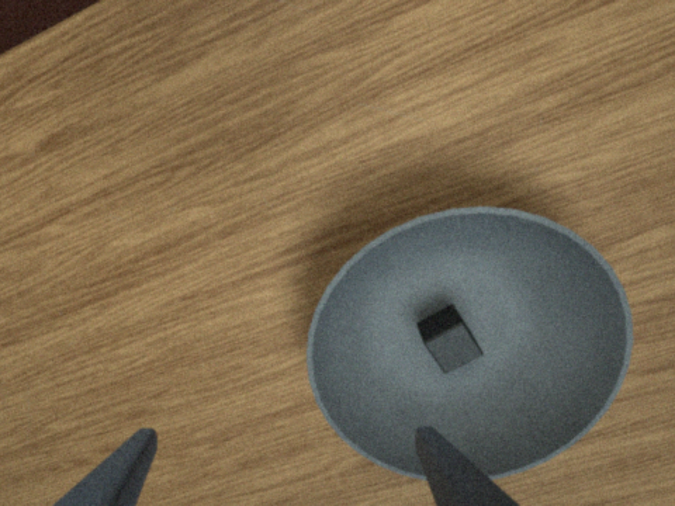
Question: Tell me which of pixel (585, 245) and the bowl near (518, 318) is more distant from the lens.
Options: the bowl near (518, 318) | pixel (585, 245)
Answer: the bowl near (518, 318)

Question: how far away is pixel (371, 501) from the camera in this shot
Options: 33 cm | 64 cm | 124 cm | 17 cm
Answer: 33 cm

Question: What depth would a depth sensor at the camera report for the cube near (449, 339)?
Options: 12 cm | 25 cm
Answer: 25 cm

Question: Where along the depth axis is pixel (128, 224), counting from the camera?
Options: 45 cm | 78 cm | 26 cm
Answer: 26 cm

